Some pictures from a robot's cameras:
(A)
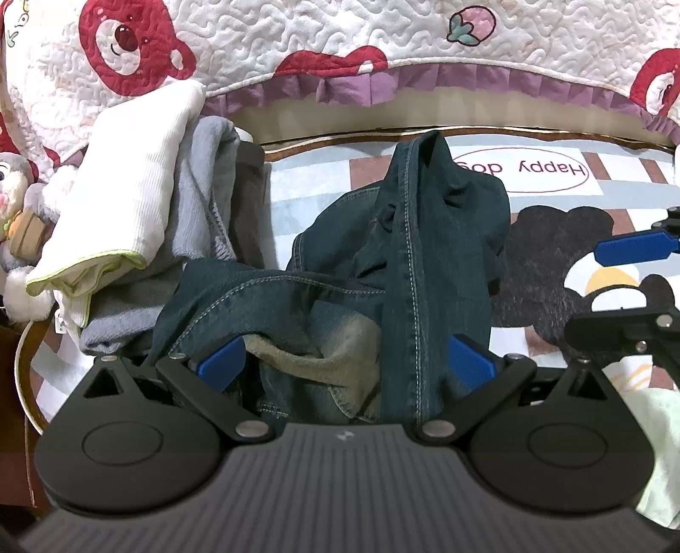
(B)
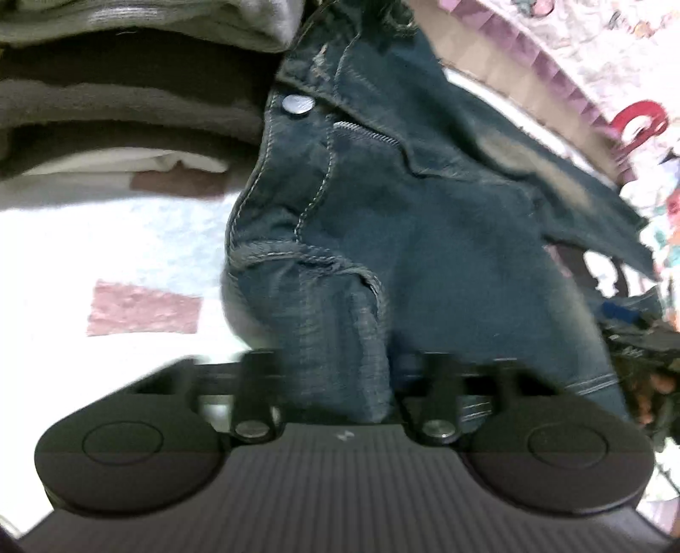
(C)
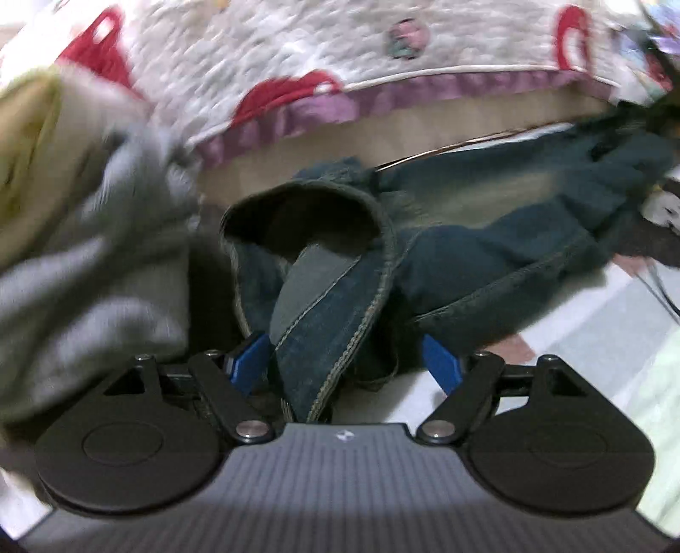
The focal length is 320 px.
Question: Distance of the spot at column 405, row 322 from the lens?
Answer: 18.3 cm

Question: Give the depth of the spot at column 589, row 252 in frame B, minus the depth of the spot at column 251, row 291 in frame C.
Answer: 17.2 cm

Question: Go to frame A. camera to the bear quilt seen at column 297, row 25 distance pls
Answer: 31.6 cm

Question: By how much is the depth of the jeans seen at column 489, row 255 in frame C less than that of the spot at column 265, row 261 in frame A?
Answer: 23.4 cm

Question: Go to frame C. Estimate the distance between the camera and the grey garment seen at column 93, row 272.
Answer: 11.0 cm

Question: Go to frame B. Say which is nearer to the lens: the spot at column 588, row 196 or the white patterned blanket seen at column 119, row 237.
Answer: the white patterned blanket seen at column 119, row 237

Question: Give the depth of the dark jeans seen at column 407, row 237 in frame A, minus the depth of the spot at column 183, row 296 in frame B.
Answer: 10.2 cm

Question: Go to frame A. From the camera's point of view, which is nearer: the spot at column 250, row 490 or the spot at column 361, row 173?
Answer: the spot at column 250, row 490

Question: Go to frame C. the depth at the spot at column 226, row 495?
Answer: 4.1 cm

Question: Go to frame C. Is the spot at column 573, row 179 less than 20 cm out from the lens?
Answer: no

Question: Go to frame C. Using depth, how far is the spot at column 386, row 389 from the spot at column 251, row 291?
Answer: 10.5 cm

